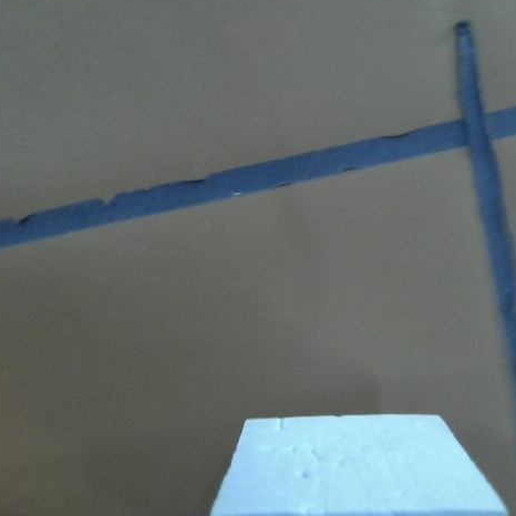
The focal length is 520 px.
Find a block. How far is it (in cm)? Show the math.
Location: (363, 465)
Edge pixels: (230, 465), (474, 465)
Size in pixels = 474 - 230 = 244 px
True size: about 6.3 cm
Distance = focal length * true size / size in pixels = 520 * 6.3 / 244 = 13.4 cm
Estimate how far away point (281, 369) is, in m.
0.186
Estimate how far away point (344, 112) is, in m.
0.186
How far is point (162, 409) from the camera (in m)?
0.187
